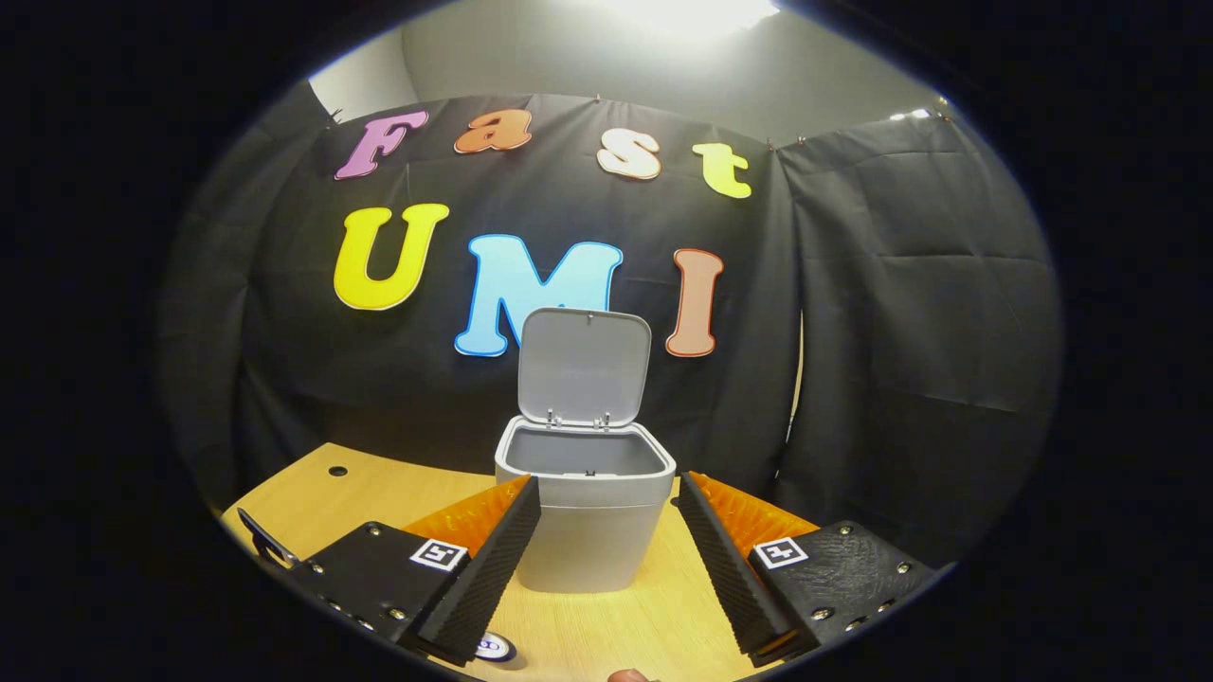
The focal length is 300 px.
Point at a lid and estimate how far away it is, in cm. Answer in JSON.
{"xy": [583, 356], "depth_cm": 46.2}
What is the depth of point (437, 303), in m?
0.611
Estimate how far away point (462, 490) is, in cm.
59.1
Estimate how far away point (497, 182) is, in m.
0.625
